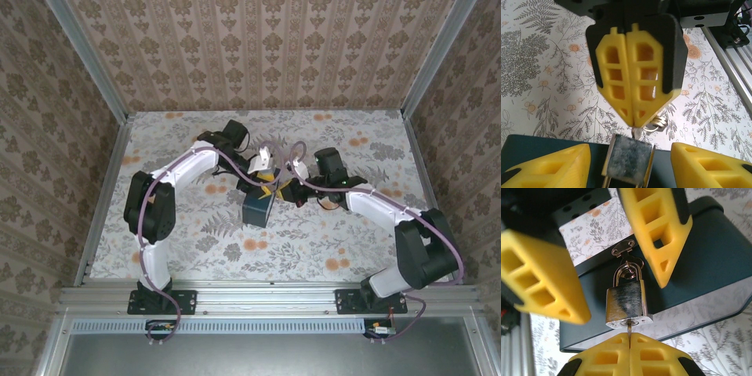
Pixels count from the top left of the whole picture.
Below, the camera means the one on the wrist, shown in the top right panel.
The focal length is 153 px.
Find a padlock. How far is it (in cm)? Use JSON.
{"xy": [627, 162], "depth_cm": 9.3}
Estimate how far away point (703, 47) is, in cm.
34.1
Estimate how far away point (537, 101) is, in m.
0.250
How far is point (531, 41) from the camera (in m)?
0.305
